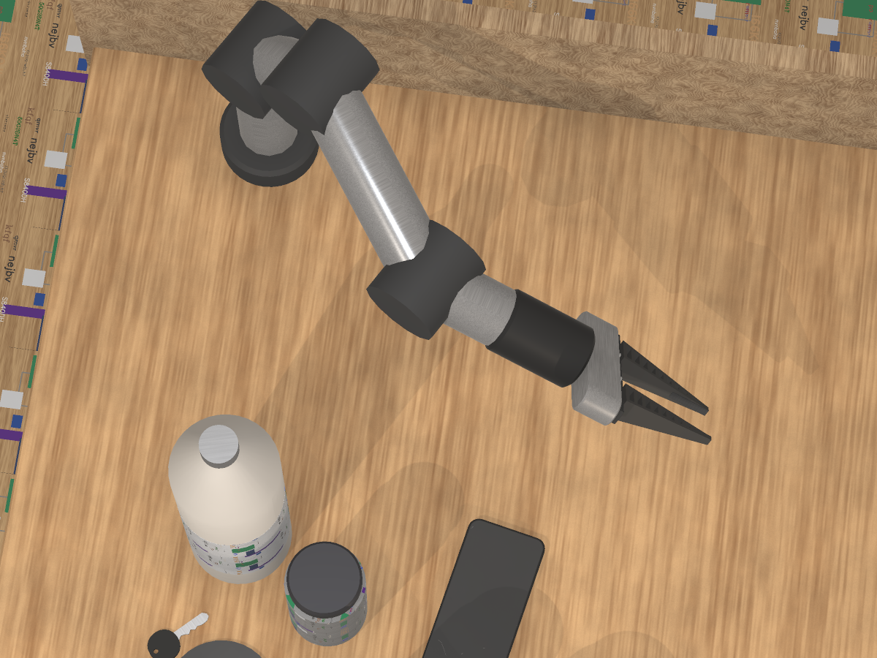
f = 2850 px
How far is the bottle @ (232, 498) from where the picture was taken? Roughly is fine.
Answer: 2.2 m.
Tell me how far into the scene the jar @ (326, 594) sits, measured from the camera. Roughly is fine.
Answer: 2.3 m.
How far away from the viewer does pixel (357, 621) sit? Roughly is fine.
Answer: 2.4 m.
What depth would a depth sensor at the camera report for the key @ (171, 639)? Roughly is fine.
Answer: 2.4 m.
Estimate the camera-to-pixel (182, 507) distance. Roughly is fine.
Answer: 2.2 m.
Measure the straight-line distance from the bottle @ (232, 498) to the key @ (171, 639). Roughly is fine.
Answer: 0.3 m.
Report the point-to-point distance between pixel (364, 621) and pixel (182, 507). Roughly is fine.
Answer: 0.3 m.
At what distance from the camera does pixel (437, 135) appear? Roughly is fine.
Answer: 2.5 m.
